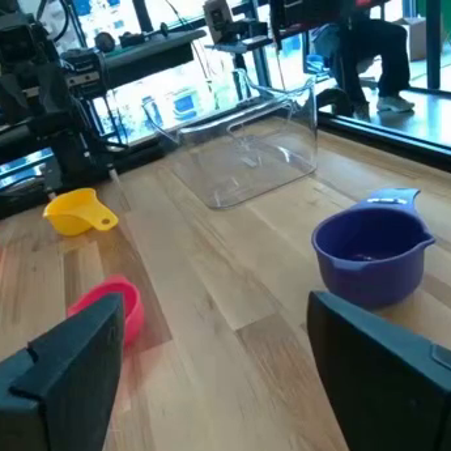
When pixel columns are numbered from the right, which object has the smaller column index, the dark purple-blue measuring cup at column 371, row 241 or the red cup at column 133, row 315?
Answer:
the dark purple-blue measuring cup
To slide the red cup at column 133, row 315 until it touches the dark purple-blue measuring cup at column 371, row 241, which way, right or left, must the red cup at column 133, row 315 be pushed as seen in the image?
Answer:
right
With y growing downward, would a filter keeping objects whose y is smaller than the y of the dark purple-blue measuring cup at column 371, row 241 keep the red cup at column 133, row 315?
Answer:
no
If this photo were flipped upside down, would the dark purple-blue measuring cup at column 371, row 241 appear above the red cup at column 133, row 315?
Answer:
no
